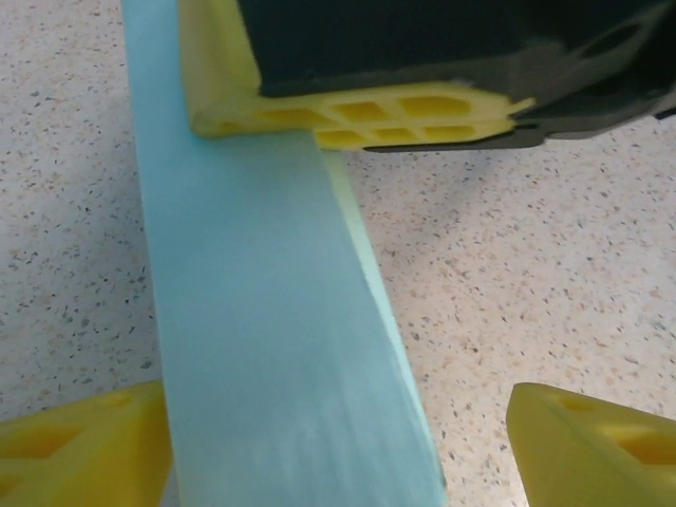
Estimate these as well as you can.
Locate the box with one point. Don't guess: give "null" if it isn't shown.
x=255, y=318
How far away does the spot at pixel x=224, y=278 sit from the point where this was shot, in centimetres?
7.3 cm, roughly.
